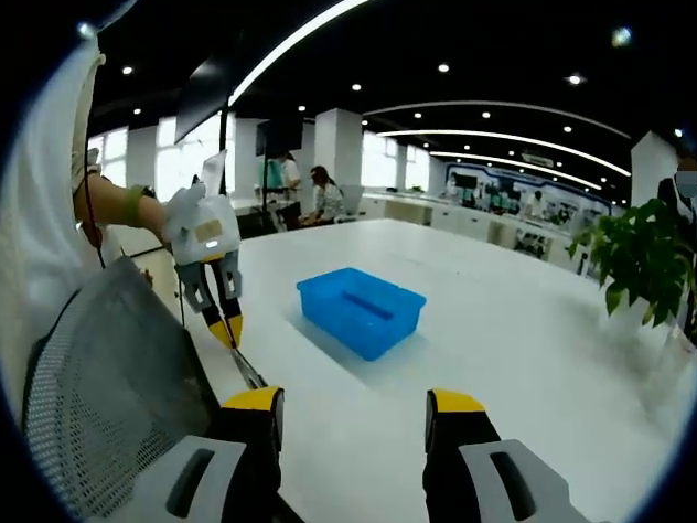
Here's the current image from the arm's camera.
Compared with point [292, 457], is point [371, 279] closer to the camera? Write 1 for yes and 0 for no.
0

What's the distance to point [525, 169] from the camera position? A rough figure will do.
about 408 centimeters

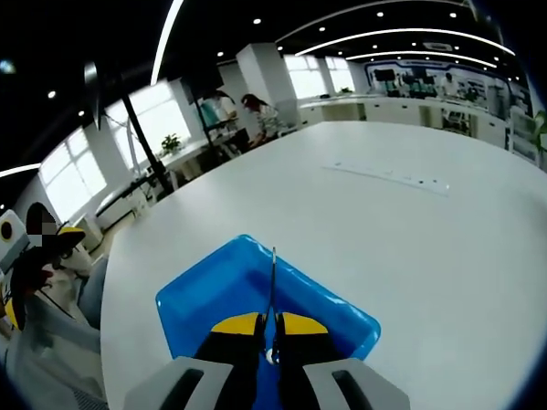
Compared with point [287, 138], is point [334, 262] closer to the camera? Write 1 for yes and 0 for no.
1

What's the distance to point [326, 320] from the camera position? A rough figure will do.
about 13 centimeters

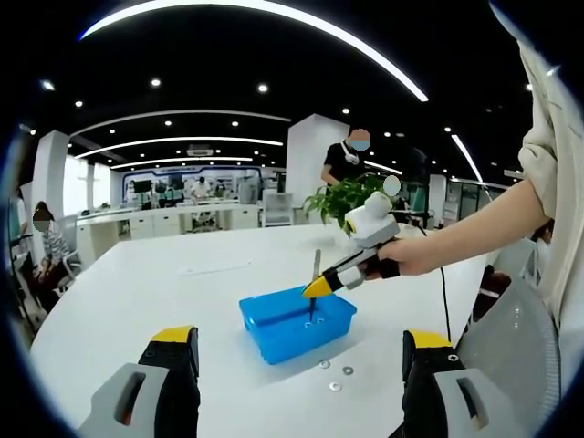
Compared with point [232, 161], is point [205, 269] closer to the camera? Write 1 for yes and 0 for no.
1

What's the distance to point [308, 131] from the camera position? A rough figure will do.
about 324 centimeters

